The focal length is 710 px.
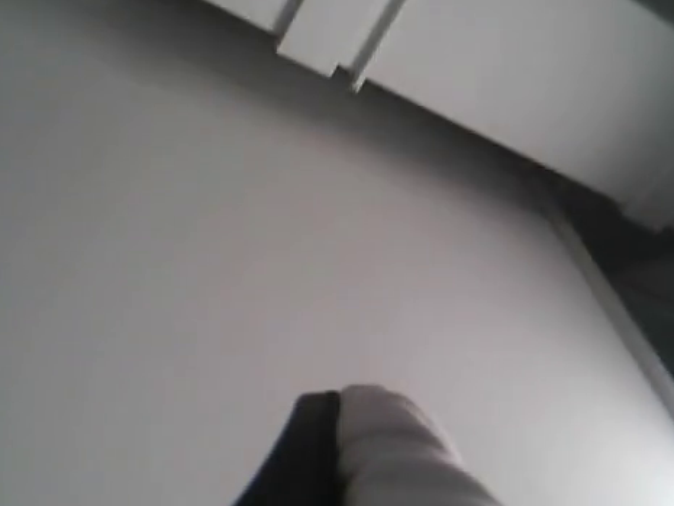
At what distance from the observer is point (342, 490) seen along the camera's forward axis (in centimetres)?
10.0

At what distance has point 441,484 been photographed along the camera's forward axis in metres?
0.09

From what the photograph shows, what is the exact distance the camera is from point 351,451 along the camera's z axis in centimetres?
9.7

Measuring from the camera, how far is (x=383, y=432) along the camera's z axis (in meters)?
0.10

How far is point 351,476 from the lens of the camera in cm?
9.8

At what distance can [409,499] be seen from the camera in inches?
3.24
